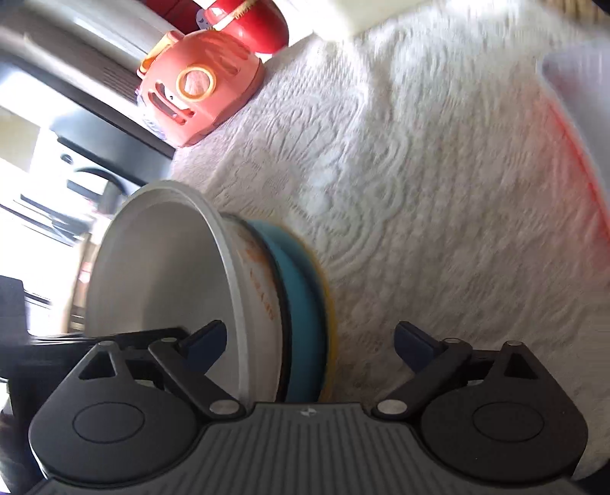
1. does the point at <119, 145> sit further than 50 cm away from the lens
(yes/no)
yes
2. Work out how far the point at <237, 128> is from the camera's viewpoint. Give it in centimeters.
approx. 35.3 cm
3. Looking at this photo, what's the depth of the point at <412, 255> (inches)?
approx. 6.4 in
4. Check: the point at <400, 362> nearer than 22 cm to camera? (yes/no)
yes
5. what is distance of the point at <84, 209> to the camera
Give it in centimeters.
approx. 164.4 cm
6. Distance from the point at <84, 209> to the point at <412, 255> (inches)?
approx. 92.1 in
